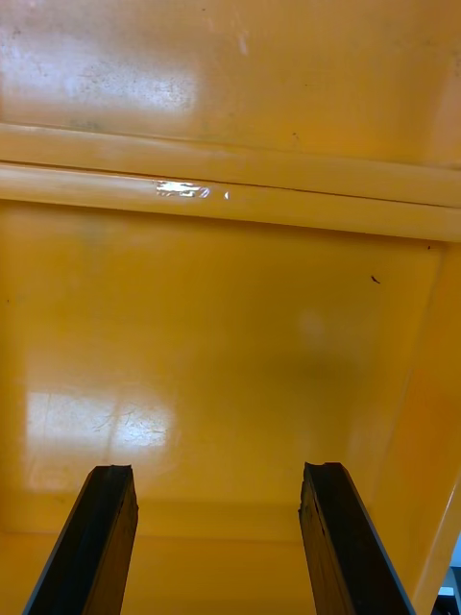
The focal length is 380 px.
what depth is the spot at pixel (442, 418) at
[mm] I'd estimate 234 mm.
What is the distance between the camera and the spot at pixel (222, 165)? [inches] Maybe 6.3 in.
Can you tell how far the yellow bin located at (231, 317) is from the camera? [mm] 250 mm or so.
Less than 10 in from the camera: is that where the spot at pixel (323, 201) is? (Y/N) Y
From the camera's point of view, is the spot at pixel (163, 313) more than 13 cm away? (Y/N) Y
